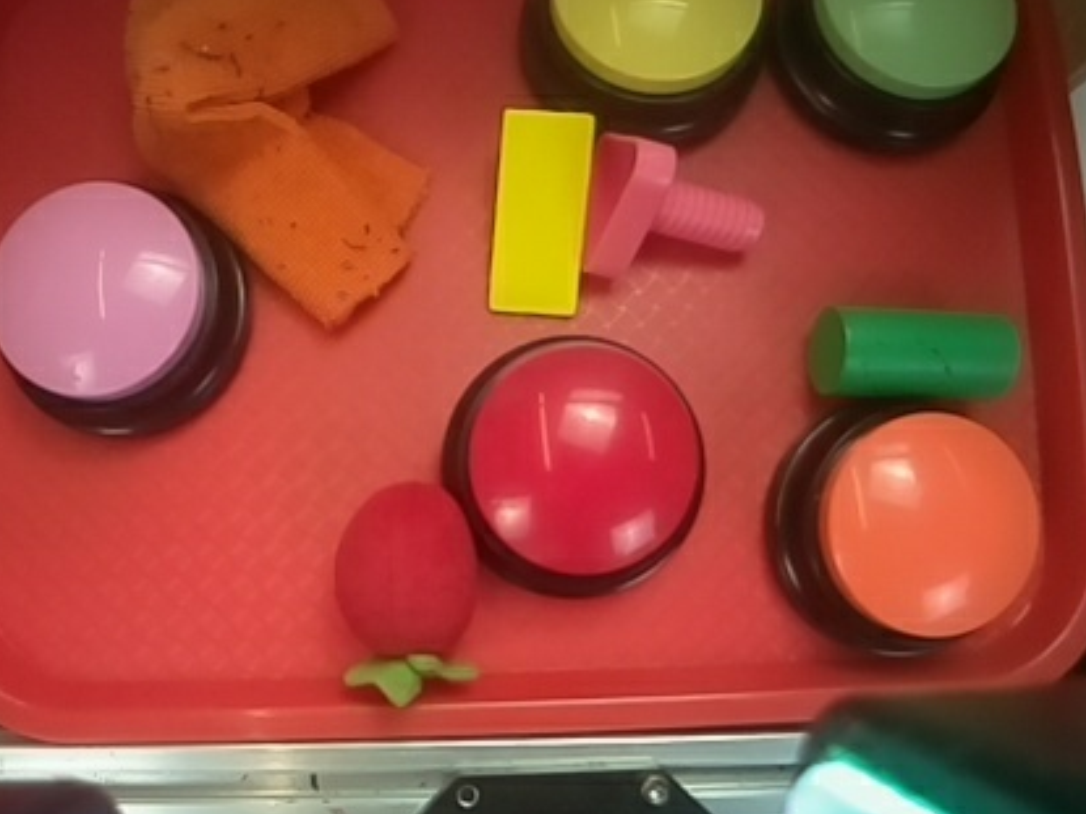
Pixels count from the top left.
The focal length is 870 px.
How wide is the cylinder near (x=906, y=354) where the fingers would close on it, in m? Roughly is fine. about 0.03 m
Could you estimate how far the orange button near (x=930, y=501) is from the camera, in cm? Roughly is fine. about 26 cm
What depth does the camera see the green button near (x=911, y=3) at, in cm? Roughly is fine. about 28 cm
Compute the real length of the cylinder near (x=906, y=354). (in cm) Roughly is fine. about 7 cm
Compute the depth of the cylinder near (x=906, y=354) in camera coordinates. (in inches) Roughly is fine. about 11 in
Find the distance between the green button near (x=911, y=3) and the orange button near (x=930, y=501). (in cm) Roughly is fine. about 17 cm
